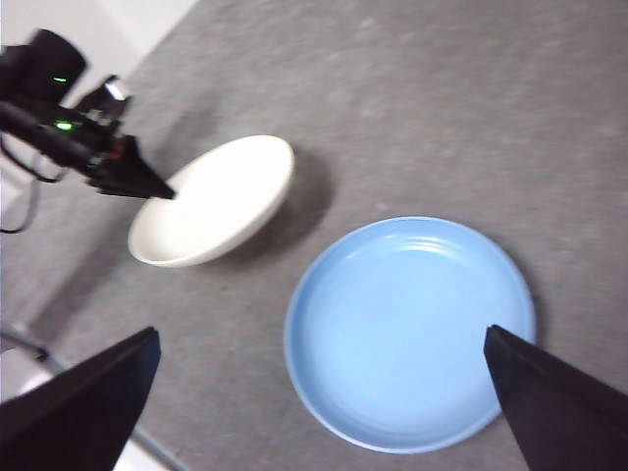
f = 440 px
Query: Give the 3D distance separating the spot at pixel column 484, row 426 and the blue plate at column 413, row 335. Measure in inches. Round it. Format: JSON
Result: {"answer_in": 3}
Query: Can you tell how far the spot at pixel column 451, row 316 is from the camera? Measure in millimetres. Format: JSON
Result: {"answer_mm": 368}
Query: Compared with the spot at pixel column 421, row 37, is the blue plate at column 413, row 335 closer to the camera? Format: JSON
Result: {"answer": true}
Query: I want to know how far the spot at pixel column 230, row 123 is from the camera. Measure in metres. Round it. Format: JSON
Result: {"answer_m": 0.63}
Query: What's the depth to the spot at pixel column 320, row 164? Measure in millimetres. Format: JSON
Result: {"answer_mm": 520}
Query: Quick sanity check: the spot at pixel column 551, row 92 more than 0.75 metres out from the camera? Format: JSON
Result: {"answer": false}
